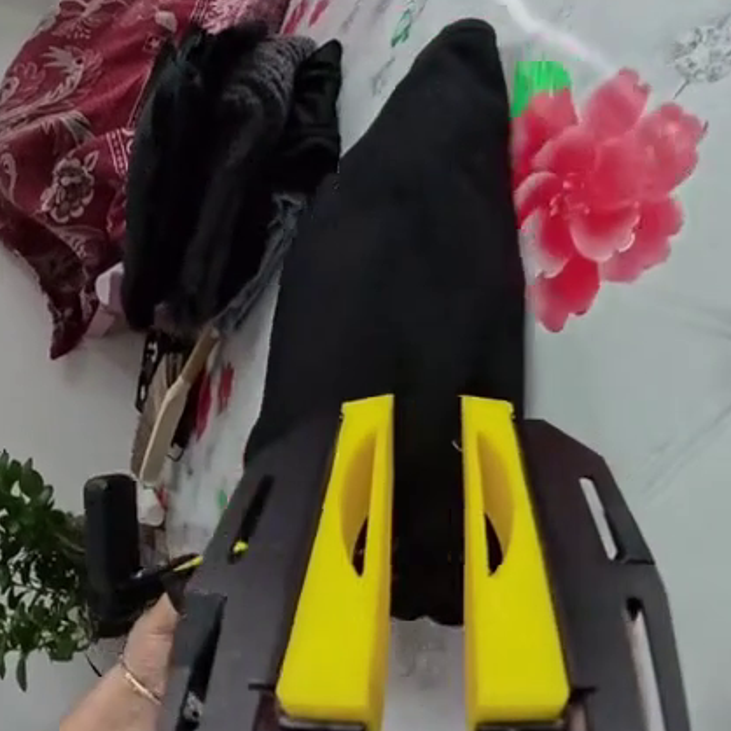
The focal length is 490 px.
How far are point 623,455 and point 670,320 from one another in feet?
0.186

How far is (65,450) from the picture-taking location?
1.203 metres

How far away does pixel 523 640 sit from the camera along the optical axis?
0.061m

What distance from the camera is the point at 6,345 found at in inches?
45.91

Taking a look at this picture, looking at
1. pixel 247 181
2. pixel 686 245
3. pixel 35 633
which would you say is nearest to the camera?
pixel 686 245

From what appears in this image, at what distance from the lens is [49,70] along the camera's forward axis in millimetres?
947

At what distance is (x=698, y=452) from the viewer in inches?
5.90

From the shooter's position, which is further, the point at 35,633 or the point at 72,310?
the point at 72,310

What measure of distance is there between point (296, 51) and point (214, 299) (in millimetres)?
354

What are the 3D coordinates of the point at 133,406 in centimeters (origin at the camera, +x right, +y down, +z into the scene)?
(-66.3, 10.7, 132.5)

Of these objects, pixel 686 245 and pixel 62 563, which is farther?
pixel 62 563

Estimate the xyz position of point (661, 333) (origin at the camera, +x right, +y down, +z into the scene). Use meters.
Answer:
(0.116, -0.015, 0.172)

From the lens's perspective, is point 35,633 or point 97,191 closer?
point 35,633

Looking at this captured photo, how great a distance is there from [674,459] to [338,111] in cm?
54.3

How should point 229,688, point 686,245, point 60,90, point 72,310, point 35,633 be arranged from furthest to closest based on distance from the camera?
1. point 72,310
2. point 60,90
3. point 35,633
4. point 686,245
5. point 229,688

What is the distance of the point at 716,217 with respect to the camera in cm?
15.7

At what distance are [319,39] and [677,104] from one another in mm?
723

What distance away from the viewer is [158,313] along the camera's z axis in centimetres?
69.3

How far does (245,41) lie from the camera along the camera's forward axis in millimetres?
492

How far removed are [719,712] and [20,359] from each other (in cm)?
152.0

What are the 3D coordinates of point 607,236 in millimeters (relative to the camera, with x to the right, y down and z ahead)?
(109, -60, 205)

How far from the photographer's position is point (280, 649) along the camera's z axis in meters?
0.063

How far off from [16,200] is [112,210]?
0.261 meters
